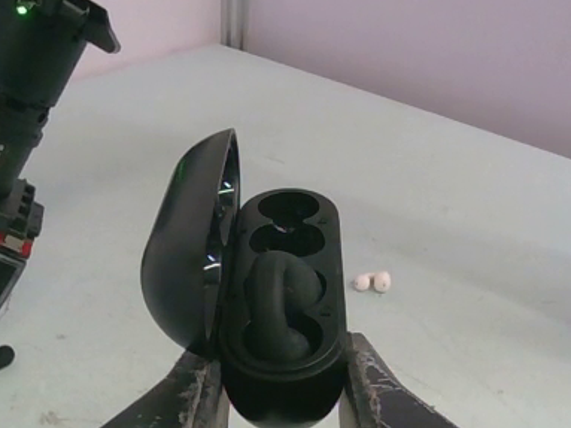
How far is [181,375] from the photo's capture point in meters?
0.112

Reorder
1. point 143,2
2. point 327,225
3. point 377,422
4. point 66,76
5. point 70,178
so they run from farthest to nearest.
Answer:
1. point 143,2
2. point 70,178
3. point 66,76
4. point 327,225
5. point 377,422

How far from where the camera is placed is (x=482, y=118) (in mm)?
825

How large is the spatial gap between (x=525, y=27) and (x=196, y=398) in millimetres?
756

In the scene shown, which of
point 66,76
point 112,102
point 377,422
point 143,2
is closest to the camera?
point 377,422

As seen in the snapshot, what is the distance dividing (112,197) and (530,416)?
15.54 inches

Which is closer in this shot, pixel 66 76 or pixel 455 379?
pixel 66 76

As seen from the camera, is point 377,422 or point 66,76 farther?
point 66,76

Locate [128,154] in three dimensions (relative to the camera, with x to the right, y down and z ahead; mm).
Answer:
(-158, -59, 660)

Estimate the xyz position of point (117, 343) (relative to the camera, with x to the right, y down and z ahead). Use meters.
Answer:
(-0.112, 0.087, 0.424)

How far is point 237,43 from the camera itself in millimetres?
1016

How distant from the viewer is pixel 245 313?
121 mm

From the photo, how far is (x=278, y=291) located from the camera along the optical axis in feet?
0.392

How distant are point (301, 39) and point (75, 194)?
48.6cm

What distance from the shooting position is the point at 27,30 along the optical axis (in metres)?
0.314

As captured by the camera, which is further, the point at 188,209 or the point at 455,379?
the point at 455,379

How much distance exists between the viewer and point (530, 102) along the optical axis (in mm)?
781

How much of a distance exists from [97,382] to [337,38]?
659mm

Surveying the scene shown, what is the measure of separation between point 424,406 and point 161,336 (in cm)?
35.7

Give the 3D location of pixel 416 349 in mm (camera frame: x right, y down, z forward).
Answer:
(91, 94, 437)

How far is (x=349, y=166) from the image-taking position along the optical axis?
26.51 inches

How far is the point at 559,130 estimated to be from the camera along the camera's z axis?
770mm

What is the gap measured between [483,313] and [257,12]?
66.3 centimetres
